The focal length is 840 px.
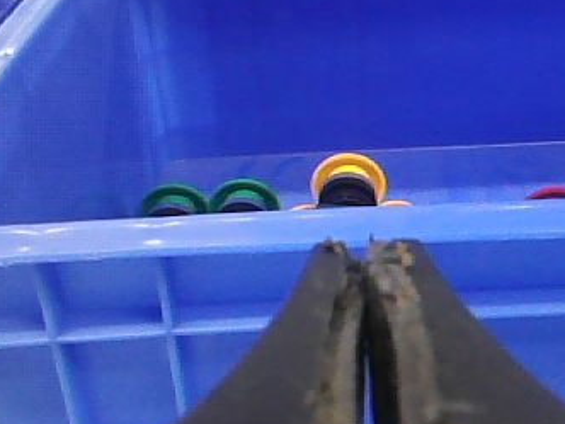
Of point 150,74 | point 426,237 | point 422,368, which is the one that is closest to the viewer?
point 422,368

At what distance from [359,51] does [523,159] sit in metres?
0.126

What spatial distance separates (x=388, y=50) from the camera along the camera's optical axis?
0.502m

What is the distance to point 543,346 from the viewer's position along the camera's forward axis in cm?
22.6

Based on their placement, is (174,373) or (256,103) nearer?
(174,373)

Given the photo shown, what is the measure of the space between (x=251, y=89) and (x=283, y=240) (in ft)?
1.074

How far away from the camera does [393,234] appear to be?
202mm

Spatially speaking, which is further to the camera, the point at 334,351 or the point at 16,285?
the point at 16,285

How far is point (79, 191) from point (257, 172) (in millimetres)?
174

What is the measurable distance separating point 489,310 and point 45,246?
0.111 metres

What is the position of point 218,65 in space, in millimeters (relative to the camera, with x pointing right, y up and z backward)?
(-39, 89, -510)

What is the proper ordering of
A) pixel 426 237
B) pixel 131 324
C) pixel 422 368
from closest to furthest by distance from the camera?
pixel 422 368
pixel 426 237
pixel 131 324

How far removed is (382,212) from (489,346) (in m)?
0.121

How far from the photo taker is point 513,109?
0.523m

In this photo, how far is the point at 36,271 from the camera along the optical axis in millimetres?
210

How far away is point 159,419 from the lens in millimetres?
243

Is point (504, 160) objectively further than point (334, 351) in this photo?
Yes

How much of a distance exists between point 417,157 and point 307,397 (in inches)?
18.36

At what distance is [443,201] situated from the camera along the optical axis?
0.492 meters

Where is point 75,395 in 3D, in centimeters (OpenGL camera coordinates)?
(-5.3, -4.7, -23.5)

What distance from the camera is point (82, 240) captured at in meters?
0.208

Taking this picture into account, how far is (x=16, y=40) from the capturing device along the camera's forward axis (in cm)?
31.7

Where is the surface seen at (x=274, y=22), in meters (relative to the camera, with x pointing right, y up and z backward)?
(-0.005, 0.112, -0.493)
